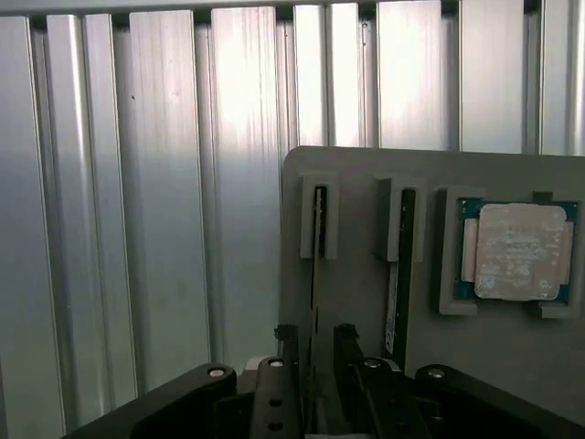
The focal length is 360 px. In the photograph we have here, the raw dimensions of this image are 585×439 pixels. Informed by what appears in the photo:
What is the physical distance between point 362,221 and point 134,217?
0.113m

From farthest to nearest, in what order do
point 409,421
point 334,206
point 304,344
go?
point 304,344 > point 334,206 > point 409,421

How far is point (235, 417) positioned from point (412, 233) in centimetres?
9.5

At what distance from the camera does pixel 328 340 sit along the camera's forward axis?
0.174m

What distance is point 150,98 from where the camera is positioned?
177mm

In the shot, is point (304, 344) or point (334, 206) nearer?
point (334, 206)

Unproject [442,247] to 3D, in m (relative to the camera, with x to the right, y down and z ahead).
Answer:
(0.069, 0.011, 0.163)

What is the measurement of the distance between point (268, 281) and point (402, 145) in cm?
9.4

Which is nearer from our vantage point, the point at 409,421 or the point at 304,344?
the point at 409,421

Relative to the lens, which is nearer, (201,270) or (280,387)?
(280,387)

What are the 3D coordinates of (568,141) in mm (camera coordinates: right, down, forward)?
(136, -41, 175)

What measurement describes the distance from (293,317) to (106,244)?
102 millimetres

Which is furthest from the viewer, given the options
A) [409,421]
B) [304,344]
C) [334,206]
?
[304,344]

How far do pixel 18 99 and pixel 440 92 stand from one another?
0.209m

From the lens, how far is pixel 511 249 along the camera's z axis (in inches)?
6.24

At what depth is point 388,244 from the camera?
152mm

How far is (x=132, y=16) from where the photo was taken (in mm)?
174

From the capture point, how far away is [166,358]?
7.30 inches

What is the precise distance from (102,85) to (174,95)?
0.118 feet

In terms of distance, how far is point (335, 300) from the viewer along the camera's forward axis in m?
0.174

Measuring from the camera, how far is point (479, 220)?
0.158m

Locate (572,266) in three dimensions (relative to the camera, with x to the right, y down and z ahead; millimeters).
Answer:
(128, 19, 162)

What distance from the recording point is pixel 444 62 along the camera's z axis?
0.175 m
